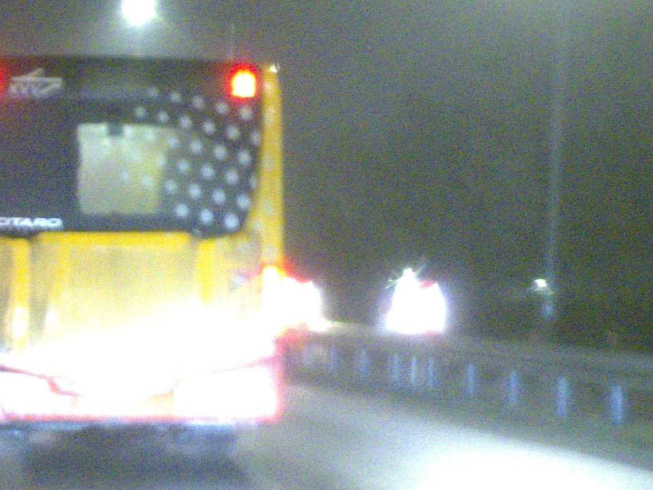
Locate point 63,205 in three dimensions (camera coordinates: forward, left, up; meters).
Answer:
(14.86, 1.84, 0.27)

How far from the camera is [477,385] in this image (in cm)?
2532

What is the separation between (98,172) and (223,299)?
49.0 inches

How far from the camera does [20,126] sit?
1488 cm

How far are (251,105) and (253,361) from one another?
179 centimetres

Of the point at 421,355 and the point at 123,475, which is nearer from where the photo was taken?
the point at 123,475

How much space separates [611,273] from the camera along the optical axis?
4278 centimetres

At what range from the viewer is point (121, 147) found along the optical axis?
14.9 meters

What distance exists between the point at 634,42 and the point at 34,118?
42.3 meters

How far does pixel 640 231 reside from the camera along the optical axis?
137 feet

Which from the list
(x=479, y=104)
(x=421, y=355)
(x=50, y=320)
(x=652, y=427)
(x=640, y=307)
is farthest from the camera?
(x=479, y=104)

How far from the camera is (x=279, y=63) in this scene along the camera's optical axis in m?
15.2

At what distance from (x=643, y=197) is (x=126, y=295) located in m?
29.7

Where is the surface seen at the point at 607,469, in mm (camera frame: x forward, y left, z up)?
(17105, -2239, -1779)

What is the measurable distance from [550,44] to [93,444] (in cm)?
4320

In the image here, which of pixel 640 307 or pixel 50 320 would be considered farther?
pixel 640 307

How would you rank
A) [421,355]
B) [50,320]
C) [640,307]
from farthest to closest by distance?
[640,307]
[421,355]
[50,320]

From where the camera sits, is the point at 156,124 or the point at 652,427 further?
the point at 652,427

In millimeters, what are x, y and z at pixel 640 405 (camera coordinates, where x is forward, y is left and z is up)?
(19670, -2878, -1463)

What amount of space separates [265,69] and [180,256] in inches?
57.3

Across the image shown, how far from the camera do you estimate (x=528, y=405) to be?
73.2 feet

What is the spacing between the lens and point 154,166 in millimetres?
14916

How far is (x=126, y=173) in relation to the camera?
1495 cm
